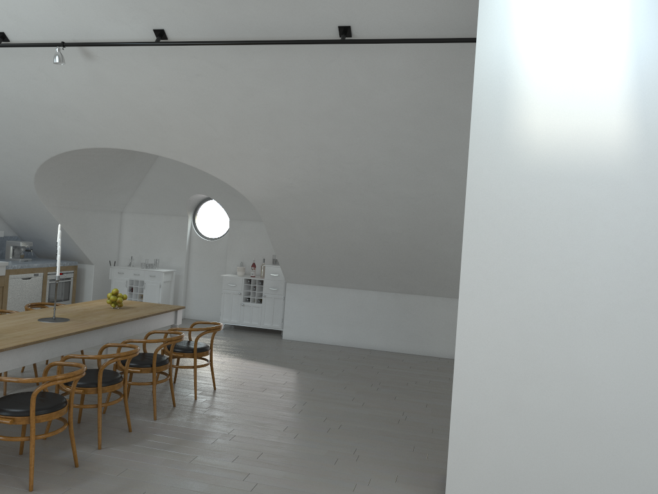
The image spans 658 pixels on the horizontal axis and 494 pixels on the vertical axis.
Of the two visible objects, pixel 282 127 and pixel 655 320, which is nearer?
pixel 655 320

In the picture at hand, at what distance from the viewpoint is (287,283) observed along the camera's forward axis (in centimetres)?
919

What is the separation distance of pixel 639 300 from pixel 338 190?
420cm

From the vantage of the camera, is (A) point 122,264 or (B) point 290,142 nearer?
(B) point 290,142

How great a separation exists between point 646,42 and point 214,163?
503cm

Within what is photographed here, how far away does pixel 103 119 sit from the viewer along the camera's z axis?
6897 mm

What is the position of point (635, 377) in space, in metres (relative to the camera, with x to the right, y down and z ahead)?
(1.80, 0.87, 3.36)

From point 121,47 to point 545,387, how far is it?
515cm

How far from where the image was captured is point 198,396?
5.83 metres

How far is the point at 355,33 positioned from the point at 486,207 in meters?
2.48

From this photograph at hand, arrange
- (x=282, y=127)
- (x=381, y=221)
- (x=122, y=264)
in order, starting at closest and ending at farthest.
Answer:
1. (x=282, y=127)
2. (x=381, y=221)
3. (x=122, y=264)

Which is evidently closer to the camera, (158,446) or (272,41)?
(158,446)

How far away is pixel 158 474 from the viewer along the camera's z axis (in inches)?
157

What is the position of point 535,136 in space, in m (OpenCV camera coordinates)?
(1.27, -0.57, 3.52)

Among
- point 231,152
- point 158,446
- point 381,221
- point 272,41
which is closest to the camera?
point 158,446

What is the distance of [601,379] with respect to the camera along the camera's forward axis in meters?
3.40

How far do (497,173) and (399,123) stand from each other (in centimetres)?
260

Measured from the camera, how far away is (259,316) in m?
9.51

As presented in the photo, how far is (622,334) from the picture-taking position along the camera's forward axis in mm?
3377

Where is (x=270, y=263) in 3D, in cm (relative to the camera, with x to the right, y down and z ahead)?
(-103, 59, 1002)

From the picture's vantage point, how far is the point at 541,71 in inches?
138

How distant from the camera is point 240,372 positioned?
22.6 feet

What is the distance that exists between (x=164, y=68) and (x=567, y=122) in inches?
167
